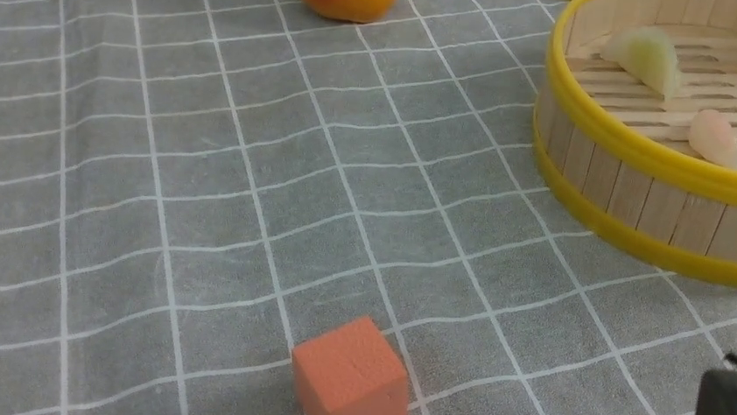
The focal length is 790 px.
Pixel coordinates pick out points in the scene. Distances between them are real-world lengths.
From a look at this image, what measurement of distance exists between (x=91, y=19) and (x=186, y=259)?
9.57 inches

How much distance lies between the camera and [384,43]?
56.0 centimetres

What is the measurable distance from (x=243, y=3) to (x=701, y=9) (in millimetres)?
322

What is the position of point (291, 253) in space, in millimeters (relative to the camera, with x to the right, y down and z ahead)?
(-39, 24, 411)

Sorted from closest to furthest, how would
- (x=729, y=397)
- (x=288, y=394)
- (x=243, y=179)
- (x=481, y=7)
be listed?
(x=729, y=397), (x=288, y=394), (x=243, y=179), (x=481, y=7)

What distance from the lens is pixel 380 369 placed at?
31.7 cm

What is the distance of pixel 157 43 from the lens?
1.801 feet

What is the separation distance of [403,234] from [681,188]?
0.472ft

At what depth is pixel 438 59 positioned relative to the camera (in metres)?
0.547

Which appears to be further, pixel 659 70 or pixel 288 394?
pixel 659 70

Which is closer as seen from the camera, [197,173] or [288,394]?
[288,394]

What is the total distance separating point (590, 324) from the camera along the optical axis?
0.379m

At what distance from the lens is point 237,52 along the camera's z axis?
546mm

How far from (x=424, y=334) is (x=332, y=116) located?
0.177m

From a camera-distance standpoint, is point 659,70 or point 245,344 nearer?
point 245,344

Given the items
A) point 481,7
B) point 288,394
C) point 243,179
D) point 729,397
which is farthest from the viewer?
point 481,7

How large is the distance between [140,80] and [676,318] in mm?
352

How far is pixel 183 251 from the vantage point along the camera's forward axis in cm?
41.1

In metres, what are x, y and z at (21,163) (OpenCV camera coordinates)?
(-0.190, -0.024, 0.460)

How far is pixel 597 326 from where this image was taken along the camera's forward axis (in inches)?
14.91

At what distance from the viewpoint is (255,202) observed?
0.438 m

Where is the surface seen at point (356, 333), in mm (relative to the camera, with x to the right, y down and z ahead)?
(-5, 52, 329)

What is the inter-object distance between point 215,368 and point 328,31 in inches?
11.47
